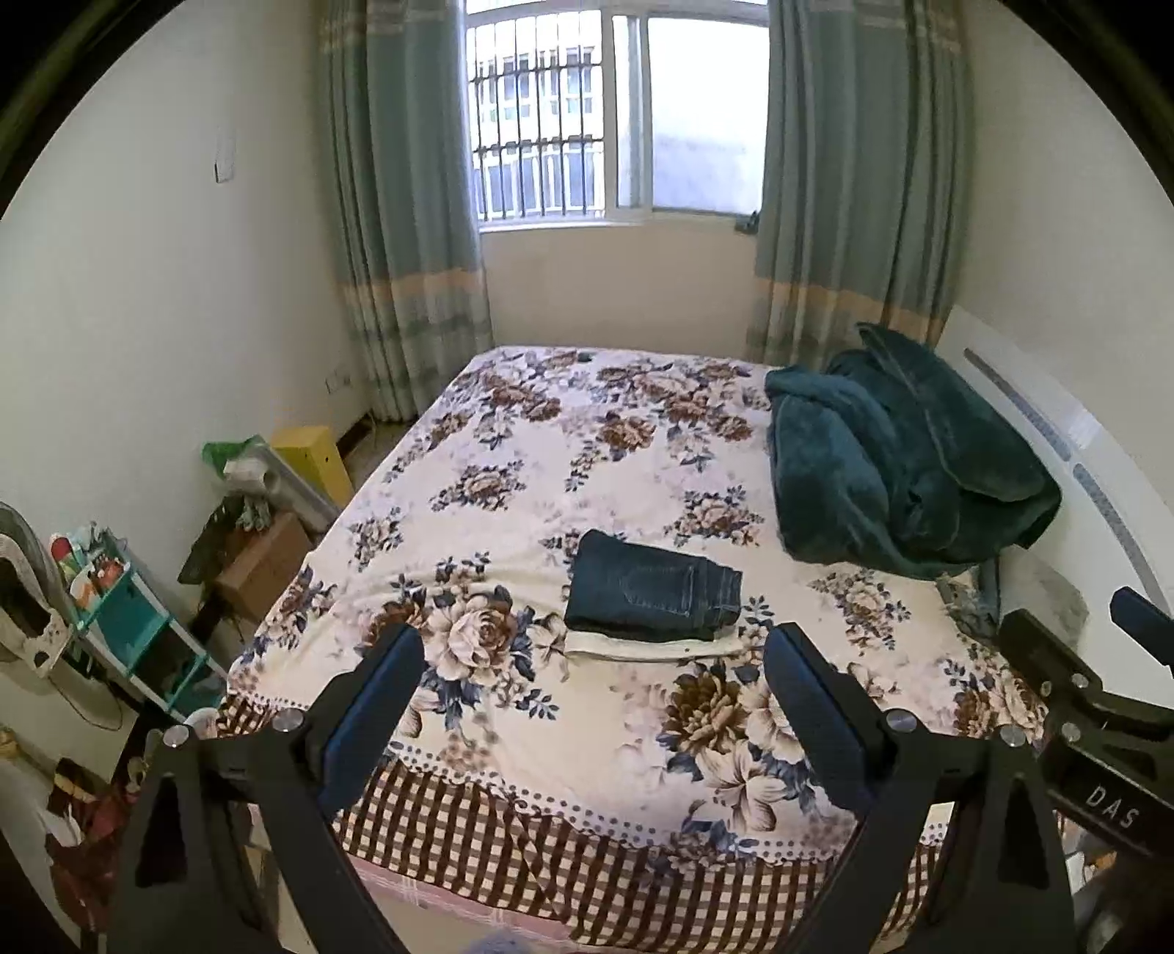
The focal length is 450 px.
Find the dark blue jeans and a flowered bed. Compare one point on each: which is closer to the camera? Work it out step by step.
Dark blue jeans: at (648, 596), depth ~ 74.2 cm
Flowered bed: at (513, 470), depth ~ 112.7 cm
Comparison: 74.2 < 112.7
Answer: dark blue jeans
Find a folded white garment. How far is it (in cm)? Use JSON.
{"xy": [654, 648], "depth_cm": 71.7}
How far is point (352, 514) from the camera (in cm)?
105.1
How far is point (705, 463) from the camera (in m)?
1.139
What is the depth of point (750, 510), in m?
1.009
